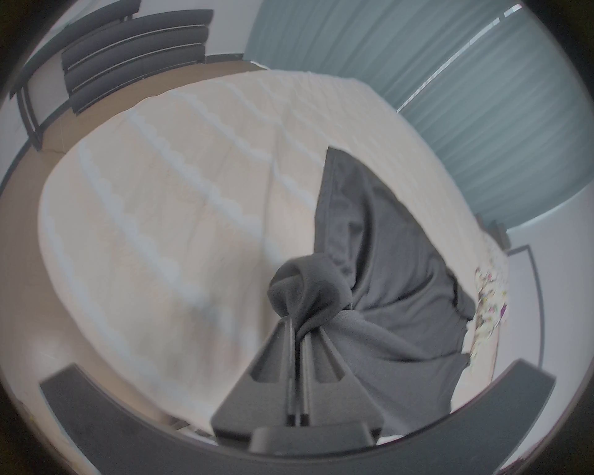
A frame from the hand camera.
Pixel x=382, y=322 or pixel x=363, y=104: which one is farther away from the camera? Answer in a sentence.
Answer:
Pixel x=363, y=104 is deeper.
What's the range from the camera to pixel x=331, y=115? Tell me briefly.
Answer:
29.9cm.
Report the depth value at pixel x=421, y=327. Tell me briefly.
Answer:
Depth: 18.3cm.
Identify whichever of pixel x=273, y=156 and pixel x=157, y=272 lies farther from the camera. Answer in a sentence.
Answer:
Pixel x=273, y=156, it's more distant.
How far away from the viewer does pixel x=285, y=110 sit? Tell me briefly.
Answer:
Maybe 23.5cm.
